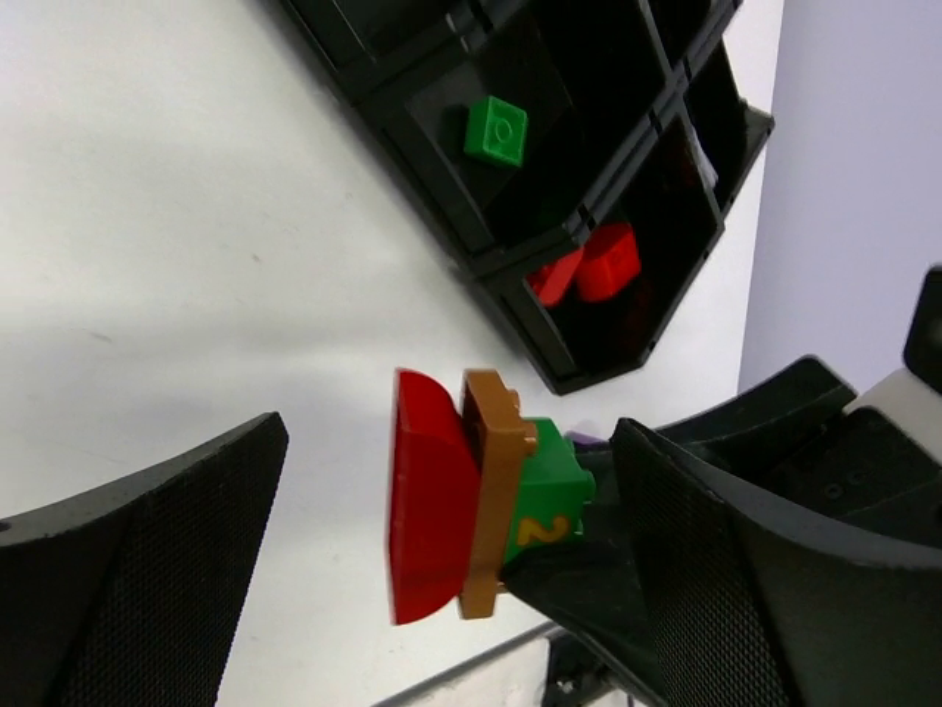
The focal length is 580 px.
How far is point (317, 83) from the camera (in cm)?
29.6
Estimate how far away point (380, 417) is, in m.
0.349
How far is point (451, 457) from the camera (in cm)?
13.5
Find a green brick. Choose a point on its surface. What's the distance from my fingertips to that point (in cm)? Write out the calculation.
Where the fingertips would meet: pixel (446, 425), depth ≈ 14.9 cm
Green brick: pixel (495, 139), depth ≈ 35.1 cm
Forward = object depth - fingertip depth = 35.1 - 14.9 = 20.2 cm
Right of the fingertips ≈ 2.2 cm
Down from the fingertips ≈ -15.1 cm
Distance = √(forward² + right² + down²) = √(20.2² + 2.2² + (-15.1)²) = 25.3 cm
